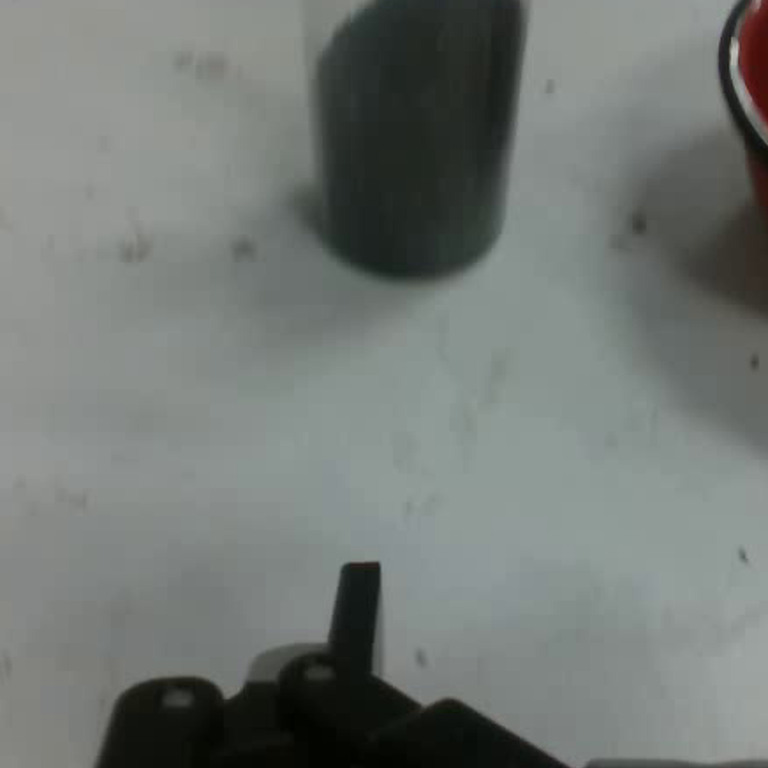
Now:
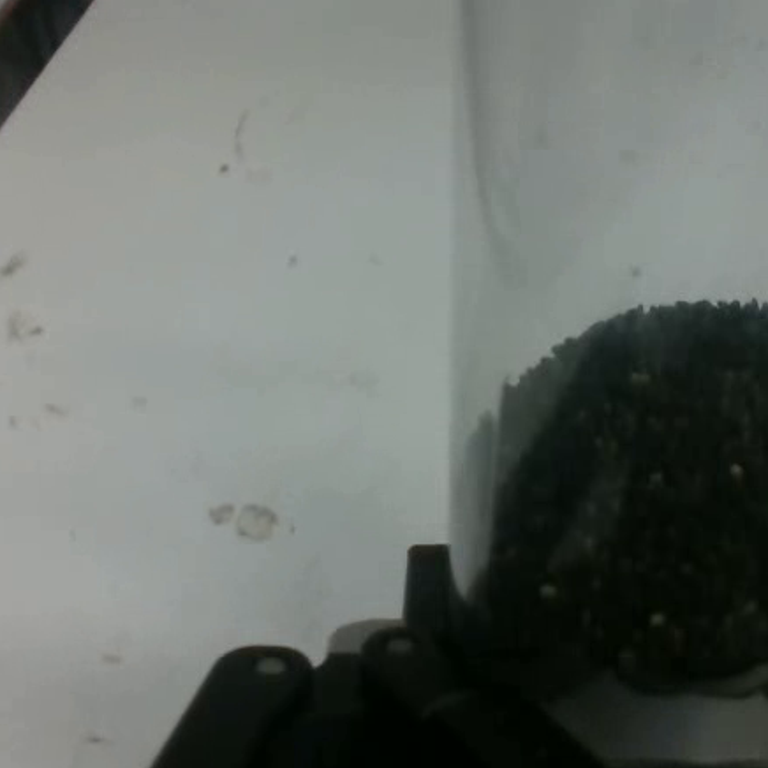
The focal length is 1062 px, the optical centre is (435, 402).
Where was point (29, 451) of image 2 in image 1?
[24, 20]
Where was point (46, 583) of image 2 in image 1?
[45, 106]
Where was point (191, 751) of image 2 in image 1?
on the gripper
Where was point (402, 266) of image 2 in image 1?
out of view
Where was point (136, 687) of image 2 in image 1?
[119, 170]
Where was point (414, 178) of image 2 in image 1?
out of view
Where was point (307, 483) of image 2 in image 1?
[249, 48]
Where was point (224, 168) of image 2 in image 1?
out of view
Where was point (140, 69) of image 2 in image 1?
out of view
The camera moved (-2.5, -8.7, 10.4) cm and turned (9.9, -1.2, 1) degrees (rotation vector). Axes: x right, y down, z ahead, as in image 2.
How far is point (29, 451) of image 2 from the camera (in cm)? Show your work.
Match in image 1: (24, 20)
Lens distortion: small
Corrected for the turn = (24, 20) rotated by (-9.9, 1.2, -1) degrees = (62, 226)
Parallax in y = 226 − 451 = -225 px
Pixels from centre = 226 − 402 = -176 px
Depth = (focal length × move down − pixels from centre × move ahead) / parallax = (1062 × (-8.7) − (-176) × 10.4) / (-225) = (-9239.4 − (-1830.4)) / (-225) = -7409 / (-225) = 32.9 cm
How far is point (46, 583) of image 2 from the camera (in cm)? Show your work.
Match in image 1: (45, 106)
Lens distortion: small
Corrected for the turn = (45, 106) rotated by (-9.9, 1.2, -1) degrees = (79, 304)
Parallax in y = 304 − 583 = -279 px
Pixels from centre = 304 − 402 = -98 px
Depth = (focal length × move down − pixels from centre × move ahead) / parallax = (1062 × (-8.7) − (-98) × 10.4) / (-279) = (-9239.4 − (-1019.2)) / (-279) = -8220.2 / (-279) = 29.5 cm
